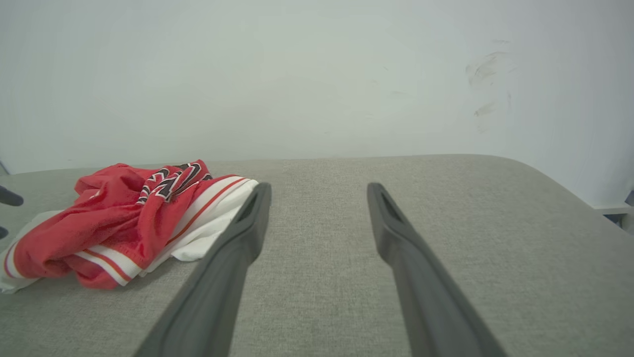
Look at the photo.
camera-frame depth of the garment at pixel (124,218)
20 centimetres.

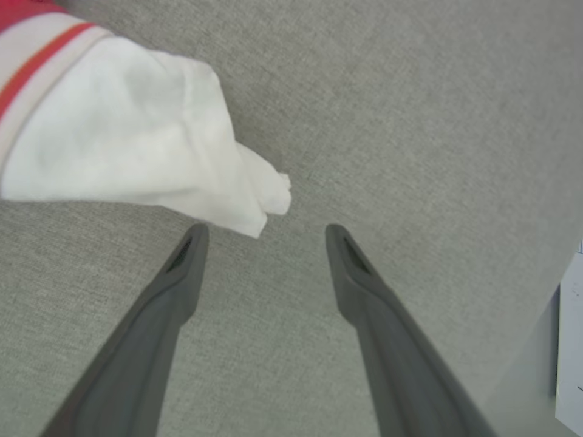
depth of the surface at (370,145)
16 centimetres.

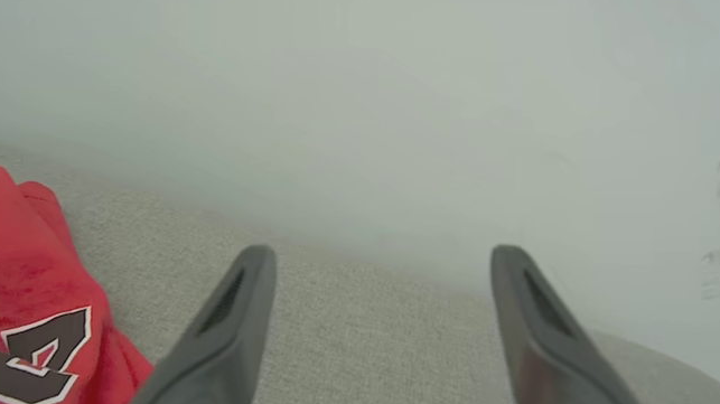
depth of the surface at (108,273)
35 centimetres.

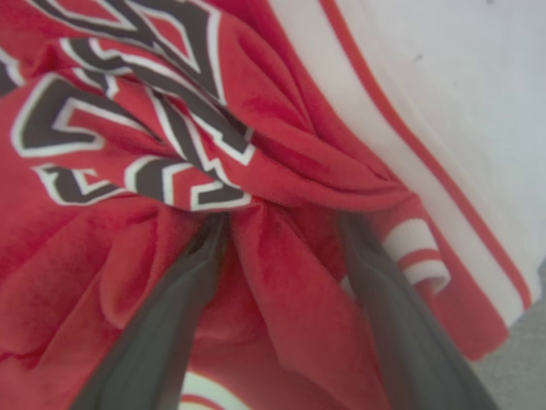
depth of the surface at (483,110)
8 centimetres.

